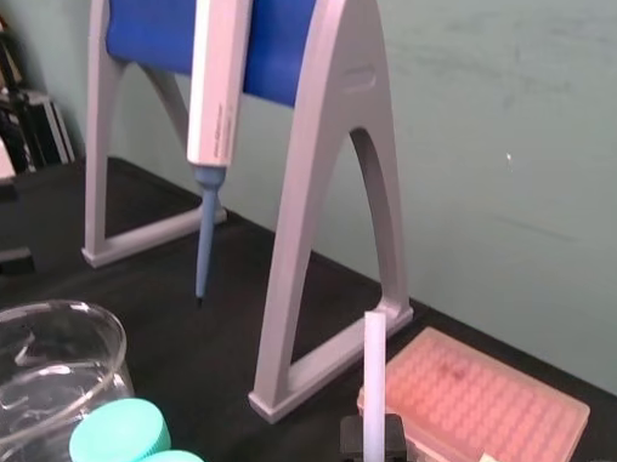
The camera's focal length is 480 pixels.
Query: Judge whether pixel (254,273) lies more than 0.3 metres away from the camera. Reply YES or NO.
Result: YES
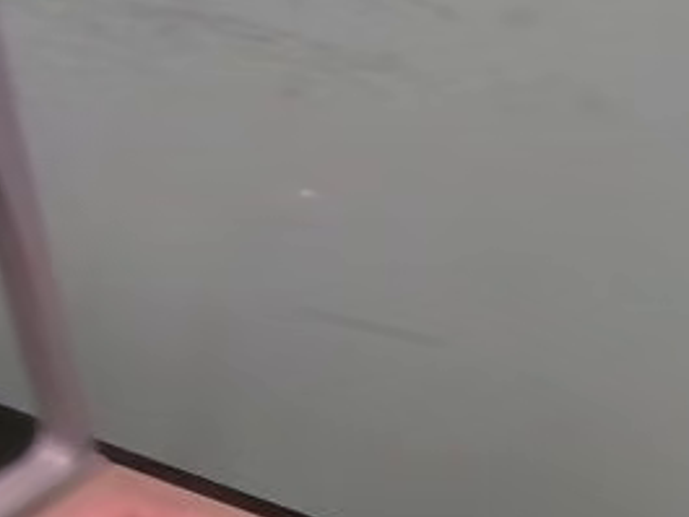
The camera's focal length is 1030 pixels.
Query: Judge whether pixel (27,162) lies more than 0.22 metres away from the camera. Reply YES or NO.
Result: YES
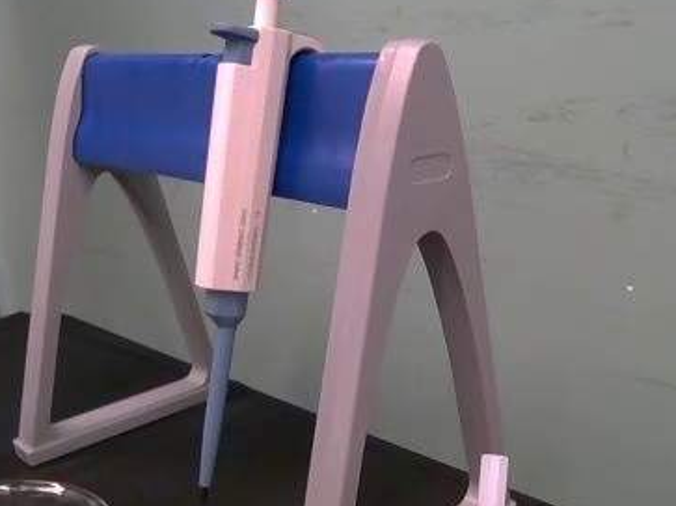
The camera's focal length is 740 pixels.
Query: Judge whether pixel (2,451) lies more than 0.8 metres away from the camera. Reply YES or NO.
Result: NO
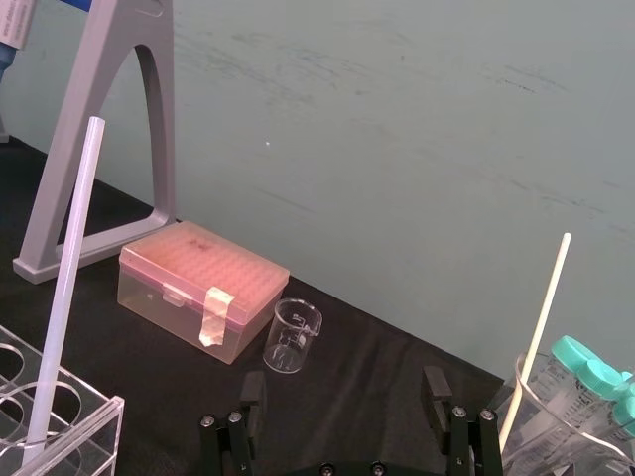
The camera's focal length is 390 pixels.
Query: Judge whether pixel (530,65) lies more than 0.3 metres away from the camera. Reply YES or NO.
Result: YES
